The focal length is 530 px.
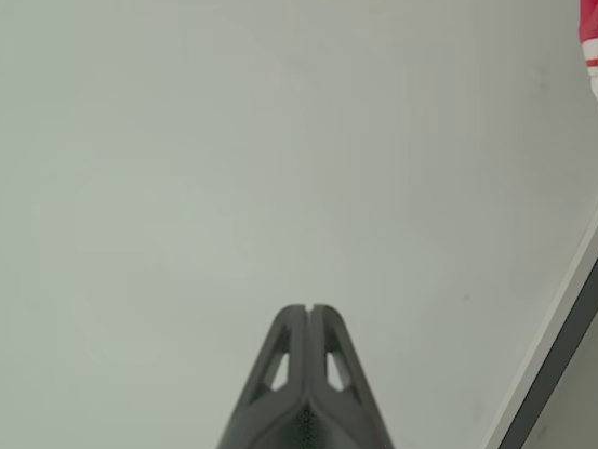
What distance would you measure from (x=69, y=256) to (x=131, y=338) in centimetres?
13.8

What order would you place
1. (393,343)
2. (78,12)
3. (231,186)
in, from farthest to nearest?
(393,343), (231,186), (78,12)

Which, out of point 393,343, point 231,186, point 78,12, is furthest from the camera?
point 393,343

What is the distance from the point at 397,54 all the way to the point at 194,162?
0.256 metres

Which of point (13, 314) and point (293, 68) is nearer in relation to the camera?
point (293, 68)

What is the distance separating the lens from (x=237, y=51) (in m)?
0.587

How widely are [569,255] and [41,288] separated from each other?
2.283 feet

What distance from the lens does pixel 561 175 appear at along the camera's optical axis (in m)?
0.651

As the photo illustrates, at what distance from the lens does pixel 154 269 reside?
27.11 inches

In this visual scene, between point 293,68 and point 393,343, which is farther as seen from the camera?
point 393,343

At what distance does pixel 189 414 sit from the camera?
0.788m

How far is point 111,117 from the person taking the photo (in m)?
0.612

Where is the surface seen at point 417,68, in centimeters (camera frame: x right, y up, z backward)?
(12.9, 16.8, -59.8)

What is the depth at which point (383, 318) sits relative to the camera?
2.389 ft

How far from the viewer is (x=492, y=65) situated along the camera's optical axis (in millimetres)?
598

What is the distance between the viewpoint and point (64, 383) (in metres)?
0.758

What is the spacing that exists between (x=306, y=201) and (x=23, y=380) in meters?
0.486

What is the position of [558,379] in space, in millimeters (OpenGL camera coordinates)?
(395, -234, -775)

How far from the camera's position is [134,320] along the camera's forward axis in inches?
28.32

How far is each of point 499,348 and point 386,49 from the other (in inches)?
17.65

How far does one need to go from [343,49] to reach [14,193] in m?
0.413

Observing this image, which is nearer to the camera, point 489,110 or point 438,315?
point 489,110

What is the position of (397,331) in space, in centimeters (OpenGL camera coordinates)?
(13.8, -15.1, -73.8)
